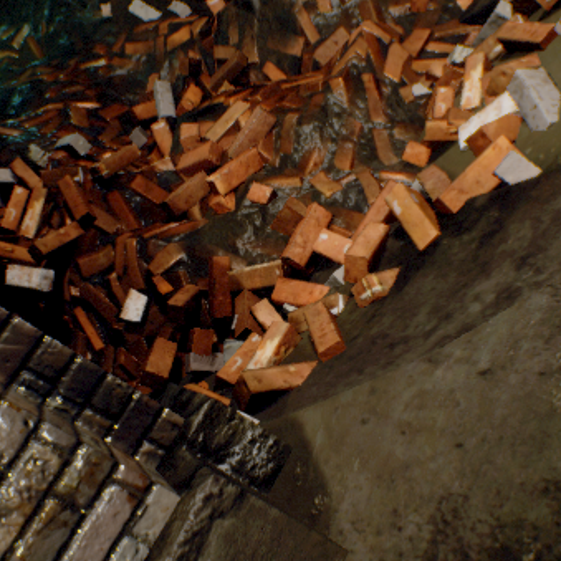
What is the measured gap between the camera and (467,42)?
129 inches

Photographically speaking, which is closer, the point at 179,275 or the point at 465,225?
the point at 465,225

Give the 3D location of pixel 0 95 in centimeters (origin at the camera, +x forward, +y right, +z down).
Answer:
(453, -241, -157)

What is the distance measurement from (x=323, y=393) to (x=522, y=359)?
577 millimetres

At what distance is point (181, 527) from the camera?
1.08 m

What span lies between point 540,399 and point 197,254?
195 cm

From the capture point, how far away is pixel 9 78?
4.85 meters

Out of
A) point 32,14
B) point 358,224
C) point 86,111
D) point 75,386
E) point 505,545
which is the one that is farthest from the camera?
point 32,14

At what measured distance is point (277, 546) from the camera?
3.76 feet

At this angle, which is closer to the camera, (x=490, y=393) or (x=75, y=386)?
(x=490, y=393)

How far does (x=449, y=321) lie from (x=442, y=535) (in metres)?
0.59

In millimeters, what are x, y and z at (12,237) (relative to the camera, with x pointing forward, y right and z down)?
(3257, -1689, -262)

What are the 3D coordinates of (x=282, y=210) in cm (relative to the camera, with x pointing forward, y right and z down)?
(270, 0, -34)

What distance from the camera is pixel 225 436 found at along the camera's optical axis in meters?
1.42

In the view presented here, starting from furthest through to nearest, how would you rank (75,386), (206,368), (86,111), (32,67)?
(32,67) → (86,111) → (206,368) → (75,386)

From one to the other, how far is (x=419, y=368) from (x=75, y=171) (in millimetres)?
2606

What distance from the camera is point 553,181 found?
162 cm

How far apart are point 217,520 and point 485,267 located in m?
1.03

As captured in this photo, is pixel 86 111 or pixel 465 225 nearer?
pixel 465 225

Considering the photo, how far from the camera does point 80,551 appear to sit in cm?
107

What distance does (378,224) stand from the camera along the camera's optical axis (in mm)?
2272

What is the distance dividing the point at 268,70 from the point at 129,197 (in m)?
1.43

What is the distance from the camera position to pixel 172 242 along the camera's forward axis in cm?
279
